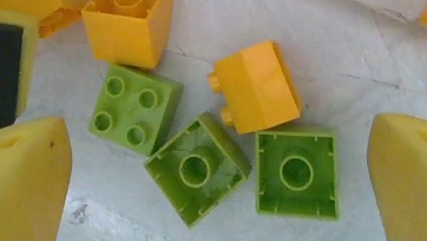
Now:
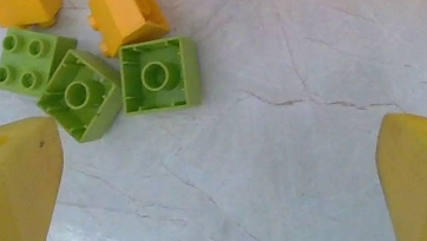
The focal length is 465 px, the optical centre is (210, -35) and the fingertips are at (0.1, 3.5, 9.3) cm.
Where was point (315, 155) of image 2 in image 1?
out of view
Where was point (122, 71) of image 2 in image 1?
[256, 160]
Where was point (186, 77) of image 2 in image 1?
[337, 183]
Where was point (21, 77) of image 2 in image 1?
[127, 130]
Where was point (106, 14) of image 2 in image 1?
[244, 88]
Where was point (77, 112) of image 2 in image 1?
[191, 192]
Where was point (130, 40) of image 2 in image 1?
[274, 128]
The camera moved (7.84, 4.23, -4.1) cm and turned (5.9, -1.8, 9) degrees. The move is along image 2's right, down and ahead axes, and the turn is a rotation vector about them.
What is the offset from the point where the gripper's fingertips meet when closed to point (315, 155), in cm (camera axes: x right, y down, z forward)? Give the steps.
In image 1: out of view, so can't triangulate
Depth by eye ≈ 20.5 cm
Right of the camera = (x - centre x) × depth / focal length = (315 - 210) × 20.5 / 465 = 4.6 cm
Down from the camera = (y - centre y) × depth / focal length = (155 - (-35)) × 20.5 / 465 = 8.4 cm
From the fingertips = (right, down, depth) - fingertips = (4.6, 8.4, 20.5) - (0.1, 3.5, 9.3) = (4.5, 4.9, 11.2) cm
If I closed now, would that point be between the fingertips? no
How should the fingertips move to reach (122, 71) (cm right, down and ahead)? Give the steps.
In image 1: (256, 160)
Lens distortion: small
With the camera's turn undone = (256, 160) rotated by (-5.9, 1.8, -9) degrees = (309, 208)
Disparity in x = 309 - 122 = 187 px
Pixels from centre = 309 - 210 = 99 px
Depth = (focal length × move right - pixels from centre × move ahead) / disparity = (465 × 7.84 - 99 × (-4.1)) / 187 = (3645.6 - (-405.9)) / 187 = 4051.5 / 187 = 21.7 cm
Right of the camera = (x - centre x) × depth / focal length = (122 - 210) × 21.7 / 465 = -4.1 cm
Down from the camera = (y - centre y) × depth / focal length = (71 - (-35)) × 21.7 / 465 = 4.9 cm
From the fingertips = (right, down, depth) - fingertips = (-4.1, 4.9, 21.7) - (0.1, 3.5, 9.3) = (-4.2, 1.4, 12.4) cm
If I closed now, would that point be between the fingertips? no
